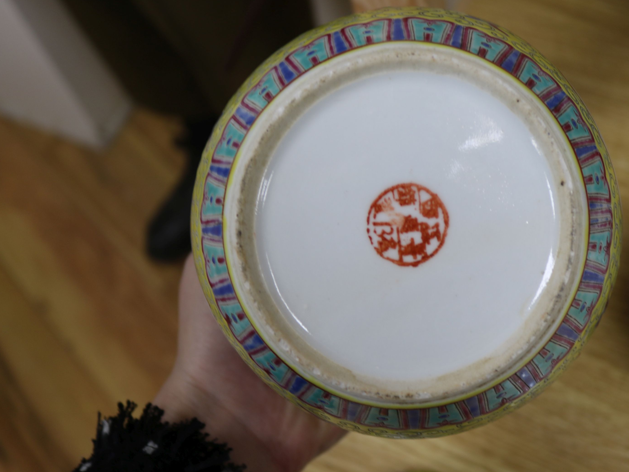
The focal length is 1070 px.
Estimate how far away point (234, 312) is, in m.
0.377
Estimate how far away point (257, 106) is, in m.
0.381
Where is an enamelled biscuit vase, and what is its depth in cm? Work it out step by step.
Position in the image: (405, 221)
Endpoints: (297, 41), (514, 407)
Apparent span = sqrt((514 - 297)^2 + (407 - 41)^2) = 425 px
True span: about 15.1 cm
Distance from the camera = focal length * true span / apparent span = 1070 * 15.1 / 425 = 38.0 cm
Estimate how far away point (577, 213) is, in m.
0.374
